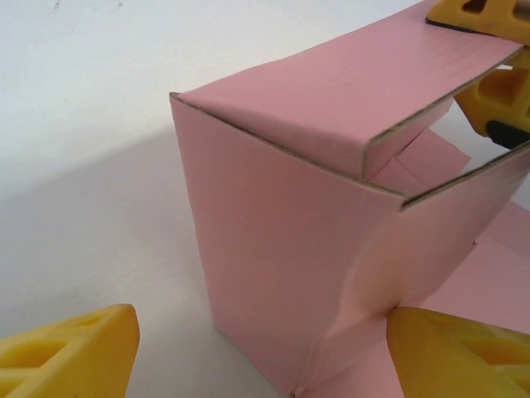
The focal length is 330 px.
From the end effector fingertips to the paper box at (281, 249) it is 3.2 centimeters.
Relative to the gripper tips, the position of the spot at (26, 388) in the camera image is lower.
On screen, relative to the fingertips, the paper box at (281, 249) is higher.
